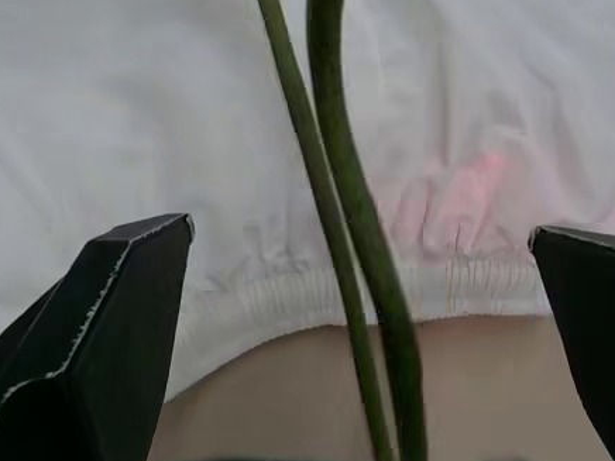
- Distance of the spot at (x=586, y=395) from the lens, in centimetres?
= 8.2
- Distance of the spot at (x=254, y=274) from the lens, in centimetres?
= 19.9
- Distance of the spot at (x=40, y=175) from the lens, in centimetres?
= 18.6
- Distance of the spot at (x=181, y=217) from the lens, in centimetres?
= 9.9
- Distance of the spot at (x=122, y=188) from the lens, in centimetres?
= 19.4
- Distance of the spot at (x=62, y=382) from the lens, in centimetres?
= 5.8
